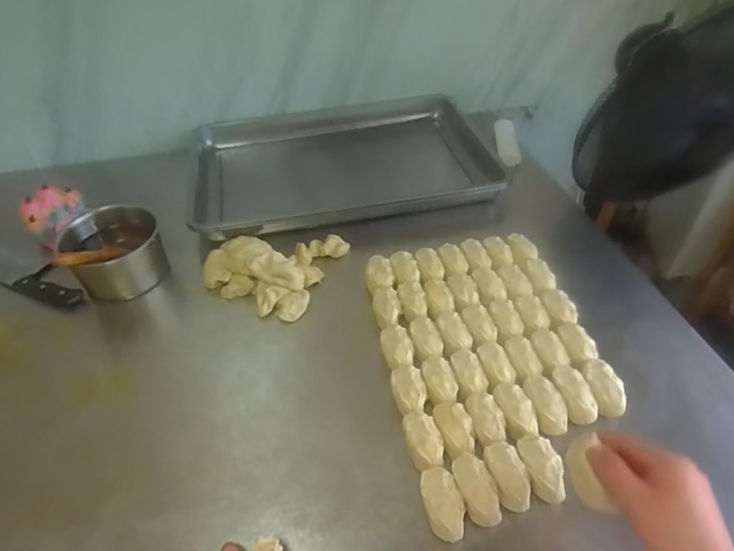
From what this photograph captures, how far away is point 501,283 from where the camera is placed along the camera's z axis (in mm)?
770

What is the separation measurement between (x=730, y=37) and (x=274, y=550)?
89.4 centimetres

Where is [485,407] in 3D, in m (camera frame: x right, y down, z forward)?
(0.145, 0.161, 0.606)

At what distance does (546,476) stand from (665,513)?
151 millimetres

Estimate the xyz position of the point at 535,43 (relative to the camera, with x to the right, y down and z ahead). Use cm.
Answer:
(40.7, -56.1, 119.6)

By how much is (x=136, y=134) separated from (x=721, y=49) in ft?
3.830

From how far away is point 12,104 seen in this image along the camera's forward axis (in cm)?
107.4

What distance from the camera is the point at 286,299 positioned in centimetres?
79.2

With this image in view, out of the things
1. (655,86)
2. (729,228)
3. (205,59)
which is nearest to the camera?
(655,86)

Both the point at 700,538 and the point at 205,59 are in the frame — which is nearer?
the point at 700,538

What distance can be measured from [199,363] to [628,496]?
59.7 cm

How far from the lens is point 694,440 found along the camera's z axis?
60.7 centimetres

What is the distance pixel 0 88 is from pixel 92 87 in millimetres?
172

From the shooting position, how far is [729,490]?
1.910 ft

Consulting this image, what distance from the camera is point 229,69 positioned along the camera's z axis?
1.095 m

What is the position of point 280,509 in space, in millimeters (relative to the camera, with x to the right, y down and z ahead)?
(-99, 266, 562)

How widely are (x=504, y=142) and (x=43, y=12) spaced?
951mm

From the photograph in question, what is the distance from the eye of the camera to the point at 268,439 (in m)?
0.638

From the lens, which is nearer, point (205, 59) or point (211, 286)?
point (211, 286)

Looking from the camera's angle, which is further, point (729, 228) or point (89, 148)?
point (729, 228)

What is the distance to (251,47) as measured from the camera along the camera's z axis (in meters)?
1.065

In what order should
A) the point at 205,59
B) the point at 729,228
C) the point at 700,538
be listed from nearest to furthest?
the point at 700,538
the point at 205,59
the point at 729,228

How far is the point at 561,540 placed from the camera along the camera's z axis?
542 mm
